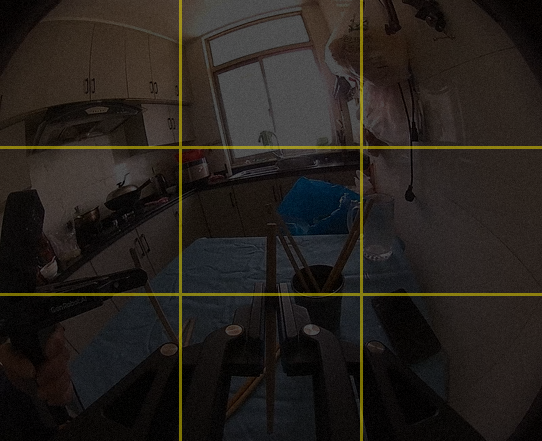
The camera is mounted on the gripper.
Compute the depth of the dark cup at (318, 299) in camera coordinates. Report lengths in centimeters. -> 27 cm
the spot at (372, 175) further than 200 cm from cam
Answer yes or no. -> no
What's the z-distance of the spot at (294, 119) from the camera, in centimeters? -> 187 cm
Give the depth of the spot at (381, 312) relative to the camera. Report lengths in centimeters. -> 32 cm
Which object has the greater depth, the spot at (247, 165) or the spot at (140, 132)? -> the spot at (247, 165)
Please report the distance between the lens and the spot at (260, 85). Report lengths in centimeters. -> 178 cm
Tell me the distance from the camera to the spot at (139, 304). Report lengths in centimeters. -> 46 cm
